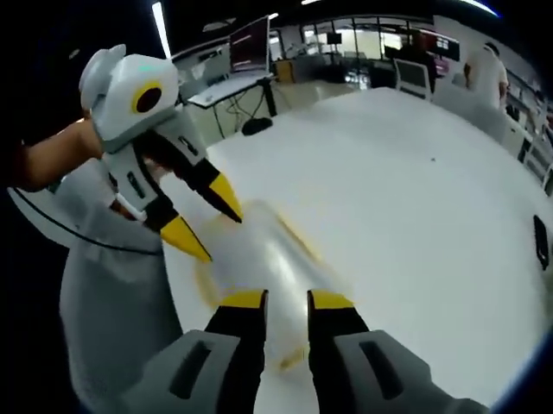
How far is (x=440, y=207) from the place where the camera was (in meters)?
0.23

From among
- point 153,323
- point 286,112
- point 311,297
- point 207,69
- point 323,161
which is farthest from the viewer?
point 207,69

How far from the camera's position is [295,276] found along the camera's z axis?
0.730 ft

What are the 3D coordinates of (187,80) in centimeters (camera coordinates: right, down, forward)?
(-264.4, -355.5, 355.0)

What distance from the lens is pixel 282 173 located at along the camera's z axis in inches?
14.15

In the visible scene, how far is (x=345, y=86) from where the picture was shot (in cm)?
321.3

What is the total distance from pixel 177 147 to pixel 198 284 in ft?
0.65

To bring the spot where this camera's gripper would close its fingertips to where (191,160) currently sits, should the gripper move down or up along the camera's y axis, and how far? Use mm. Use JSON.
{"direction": "up", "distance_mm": 99}

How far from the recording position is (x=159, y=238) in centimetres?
31.7

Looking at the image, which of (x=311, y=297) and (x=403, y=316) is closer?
(x=311, y=297)

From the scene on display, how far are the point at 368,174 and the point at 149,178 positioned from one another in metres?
0.34

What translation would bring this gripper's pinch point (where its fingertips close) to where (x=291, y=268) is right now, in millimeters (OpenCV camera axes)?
(-1, 21, 103)

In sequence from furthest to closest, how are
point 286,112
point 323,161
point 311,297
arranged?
point 286,112, point 323,161, point 311,297

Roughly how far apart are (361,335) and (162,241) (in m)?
0.37

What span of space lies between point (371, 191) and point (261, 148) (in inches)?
11.40

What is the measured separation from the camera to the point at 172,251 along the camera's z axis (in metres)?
0.28

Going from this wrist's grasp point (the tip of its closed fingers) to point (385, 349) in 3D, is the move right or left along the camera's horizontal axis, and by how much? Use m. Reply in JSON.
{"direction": "right", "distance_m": 0.029}

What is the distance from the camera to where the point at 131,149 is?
11.1 centimetres

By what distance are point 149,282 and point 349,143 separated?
0.51 meters

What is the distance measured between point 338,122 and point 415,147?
0.770 ft

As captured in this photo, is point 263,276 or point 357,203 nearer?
point 263,276

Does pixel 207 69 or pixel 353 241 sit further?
pixel 207 69

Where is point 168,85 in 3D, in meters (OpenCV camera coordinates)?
(-0.088, -0.095, 0.094)

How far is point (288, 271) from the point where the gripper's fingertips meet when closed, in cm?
10.5

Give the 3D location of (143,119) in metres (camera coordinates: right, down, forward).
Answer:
(-0.110, -0.072, 0.099)

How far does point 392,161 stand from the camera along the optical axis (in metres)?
0.33

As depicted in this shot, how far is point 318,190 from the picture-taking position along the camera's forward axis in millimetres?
311
